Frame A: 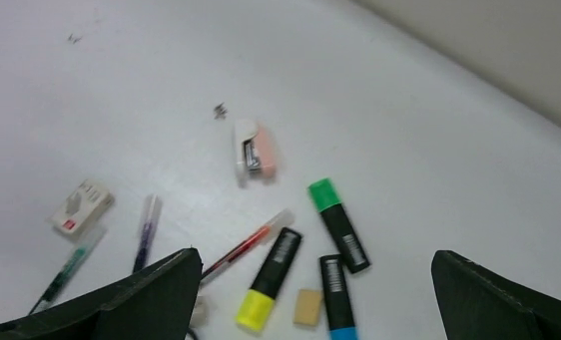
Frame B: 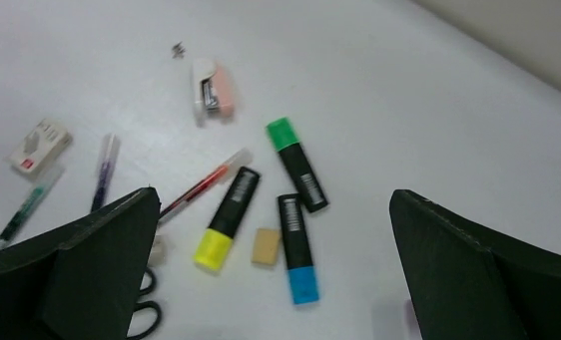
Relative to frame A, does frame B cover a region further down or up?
down
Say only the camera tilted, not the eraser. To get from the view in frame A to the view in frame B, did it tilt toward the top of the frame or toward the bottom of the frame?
toward the bottom of the frame
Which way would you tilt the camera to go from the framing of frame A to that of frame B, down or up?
down
